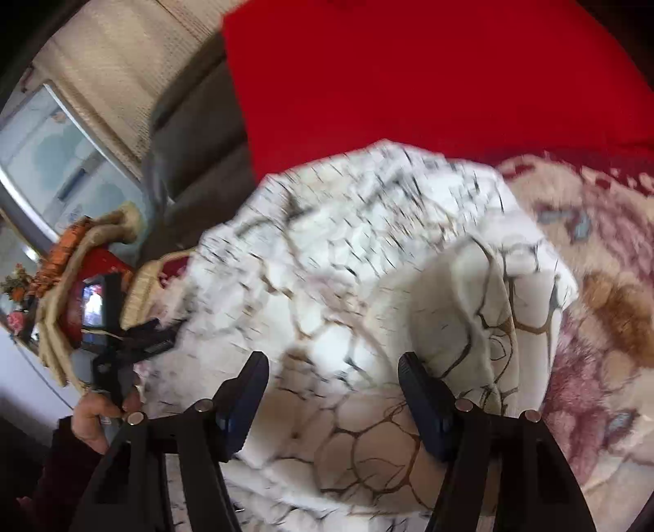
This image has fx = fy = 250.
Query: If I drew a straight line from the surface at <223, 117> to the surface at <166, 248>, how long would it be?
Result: A straight line from the surface at <223, 117> to the surface at <166, 248> would be 0.472 m long.
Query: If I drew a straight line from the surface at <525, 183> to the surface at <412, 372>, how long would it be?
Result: A straight line from the surface at <525, 183> to the surface at <412, 372> would be 0.176 m long.
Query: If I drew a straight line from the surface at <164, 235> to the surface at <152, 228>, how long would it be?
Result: A straight line from the surface at <164, 235> to the surface at <152, 228> would be 0.126 m long.
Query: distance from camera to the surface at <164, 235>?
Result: From the look of it, the surface at <164, 235> is 0.657 m from the camera.
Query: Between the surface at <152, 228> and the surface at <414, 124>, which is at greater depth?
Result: For the surface at <152, 228> versus the surface at <414, 124>, the deeper object is the surface at <152, 228>.
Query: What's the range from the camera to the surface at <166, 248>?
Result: The surface at <166, 248> is at a depth of 0.672 m.
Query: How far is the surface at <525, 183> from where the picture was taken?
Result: The surface at <525, 183> is at a depth of 0.143 m.
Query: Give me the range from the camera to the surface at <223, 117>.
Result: In this image, the depth of the surface at <223, 117> is roughly 0.391 m.
